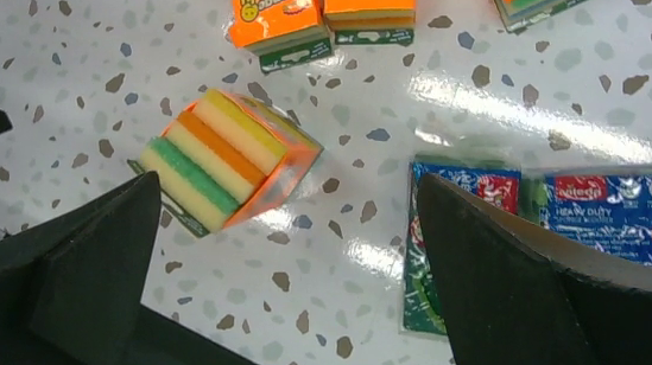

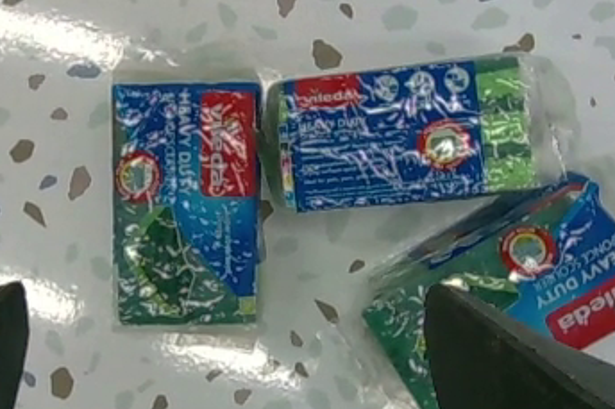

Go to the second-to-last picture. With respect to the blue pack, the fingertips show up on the left side of the frame.
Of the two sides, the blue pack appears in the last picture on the left.
